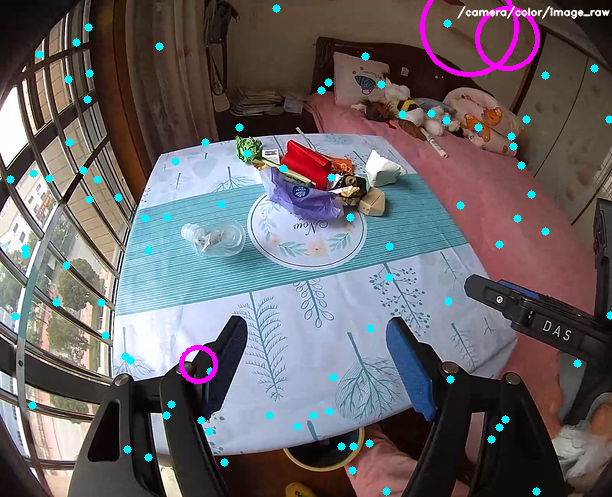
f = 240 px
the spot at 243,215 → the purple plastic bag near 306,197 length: 12 cm
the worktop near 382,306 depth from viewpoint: 32 cm
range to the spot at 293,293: 32 cm
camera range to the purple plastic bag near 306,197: 36 cm
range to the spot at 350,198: 40 cm
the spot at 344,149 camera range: 56 cm
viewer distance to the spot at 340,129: 100 cm
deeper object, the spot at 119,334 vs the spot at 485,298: the spot at 119,334
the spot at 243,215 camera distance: 39 cm
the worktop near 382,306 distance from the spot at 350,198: 19 cm
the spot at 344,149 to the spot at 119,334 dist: 62 cm
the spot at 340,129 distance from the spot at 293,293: 97 cm
